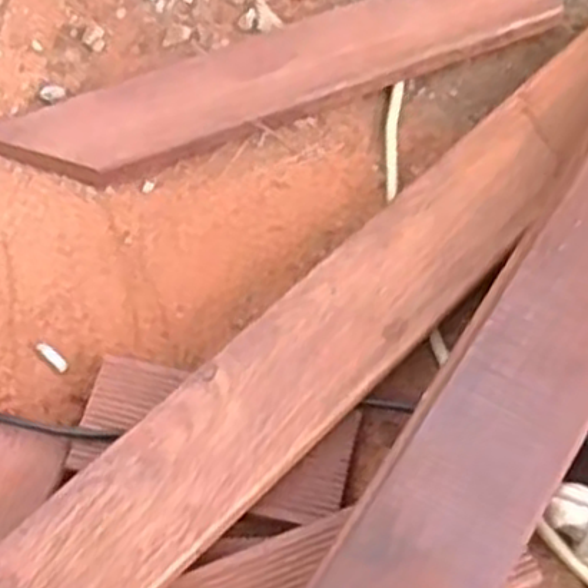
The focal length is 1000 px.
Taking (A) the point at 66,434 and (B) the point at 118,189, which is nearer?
(A) the point at 66,434

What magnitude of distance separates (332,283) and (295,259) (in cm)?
6.6

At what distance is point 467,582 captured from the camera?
0.540 m

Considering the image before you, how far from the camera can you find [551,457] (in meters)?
0.590

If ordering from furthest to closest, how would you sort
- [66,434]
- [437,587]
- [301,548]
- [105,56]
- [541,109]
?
[105,56] > [541,109] > [66,434] > [301,548] > [437,587]

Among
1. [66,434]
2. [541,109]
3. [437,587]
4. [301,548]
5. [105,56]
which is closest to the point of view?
[437,587]

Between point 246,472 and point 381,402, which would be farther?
point 381,402

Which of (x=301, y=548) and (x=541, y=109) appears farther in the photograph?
(x=541, y=109)

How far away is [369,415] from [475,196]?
0.178 m

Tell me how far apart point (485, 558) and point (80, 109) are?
498 mm

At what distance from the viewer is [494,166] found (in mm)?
744

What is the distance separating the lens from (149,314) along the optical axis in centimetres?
73.0

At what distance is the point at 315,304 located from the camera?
0.677m

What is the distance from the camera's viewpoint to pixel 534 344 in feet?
2.073

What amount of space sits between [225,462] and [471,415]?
154 millimetres

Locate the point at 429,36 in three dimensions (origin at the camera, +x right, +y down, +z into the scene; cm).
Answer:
(10.8, -20.2, 82.6)

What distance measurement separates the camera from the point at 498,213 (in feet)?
2.380

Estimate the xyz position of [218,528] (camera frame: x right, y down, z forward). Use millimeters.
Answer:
(-46, 142, 594)

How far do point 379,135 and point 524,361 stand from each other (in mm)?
256

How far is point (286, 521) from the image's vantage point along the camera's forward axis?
62.1 cm

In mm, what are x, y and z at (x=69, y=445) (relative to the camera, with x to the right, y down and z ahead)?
(-150, 101, 658)

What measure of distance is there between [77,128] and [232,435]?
0.328 metres

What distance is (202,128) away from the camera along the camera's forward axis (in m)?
0.810
